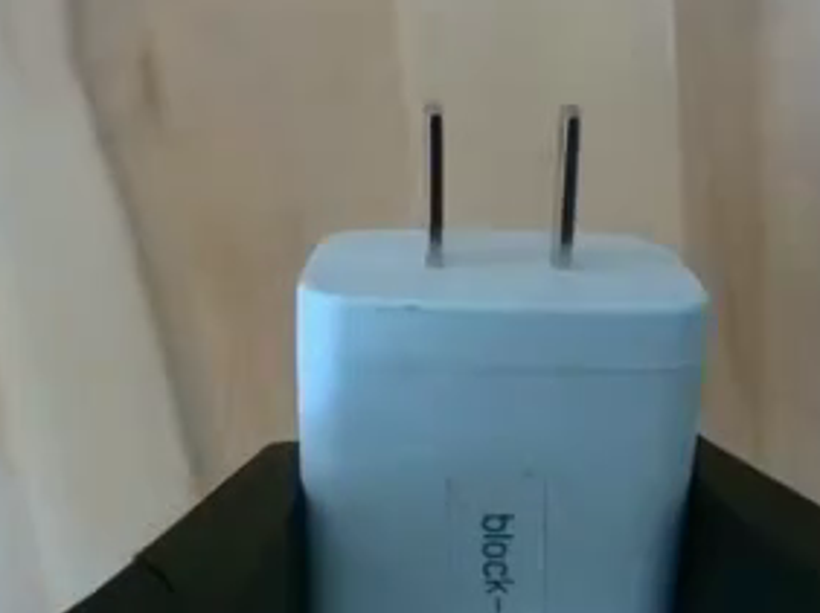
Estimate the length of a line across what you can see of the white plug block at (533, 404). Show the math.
Physical size ≈ 3.7 cm
Endpoints: (298, 400), (699, 408)
Apparent size = √((699 − 298)² + (408 − 400)²) = 401 px
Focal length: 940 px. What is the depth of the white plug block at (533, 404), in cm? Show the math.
Depth = focal length × physical size ÷ apparent size = 940 × 3.7 ÷ 401 = 8.7 cm
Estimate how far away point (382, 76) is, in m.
0.156
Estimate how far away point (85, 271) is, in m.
0.175
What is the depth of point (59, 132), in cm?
16.9
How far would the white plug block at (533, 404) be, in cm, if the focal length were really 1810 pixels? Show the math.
Depth = focal length × physical size ÷ apparent size = 1810 × 3.7 ÷ 401 = 16.7 cm
